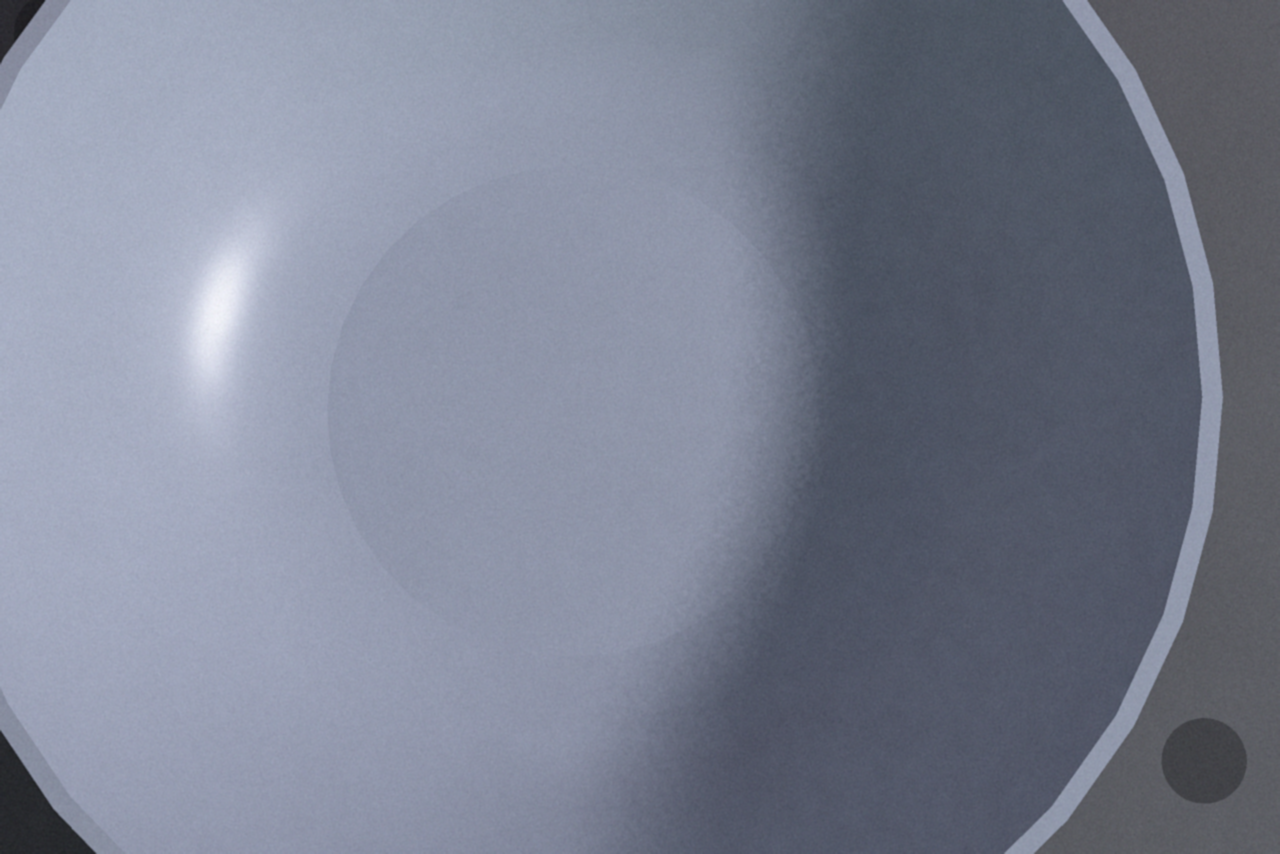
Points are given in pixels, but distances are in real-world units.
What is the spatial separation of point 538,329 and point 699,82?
0.048m

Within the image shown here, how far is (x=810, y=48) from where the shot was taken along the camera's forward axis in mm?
512

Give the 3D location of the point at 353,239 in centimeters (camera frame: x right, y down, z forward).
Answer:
(-4.7, -3.0, 52.3)

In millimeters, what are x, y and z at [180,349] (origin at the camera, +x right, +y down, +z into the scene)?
(-73, -12, 514)

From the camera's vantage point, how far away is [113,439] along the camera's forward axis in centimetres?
50.6

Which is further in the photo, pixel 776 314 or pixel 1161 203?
pixel 776 314

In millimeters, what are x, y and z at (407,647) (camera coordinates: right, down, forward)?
(-37, 36, 520)

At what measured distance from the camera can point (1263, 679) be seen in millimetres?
524

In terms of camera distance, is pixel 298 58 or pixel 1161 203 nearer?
pixel 1161 203

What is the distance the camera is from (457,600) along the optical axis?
0.521 metres

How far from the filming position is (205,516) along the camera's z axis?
0.514 m

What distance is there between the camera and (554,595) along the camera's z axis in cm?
52.1

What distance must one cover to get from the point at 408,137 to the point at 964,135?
0.090 m

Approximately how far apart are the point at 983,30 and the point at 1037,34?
1.1cm

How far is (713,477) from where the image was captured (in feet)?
1.713

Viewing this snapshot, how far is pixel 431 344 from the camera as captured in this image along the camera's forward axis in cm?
52.3

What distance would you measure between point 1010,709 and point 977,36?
0.103m

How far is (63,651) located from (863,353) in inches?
5.36

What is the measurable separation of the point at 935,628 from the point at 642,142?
9.2 centimetres

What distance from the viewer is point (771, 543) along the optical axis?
0.521 meters
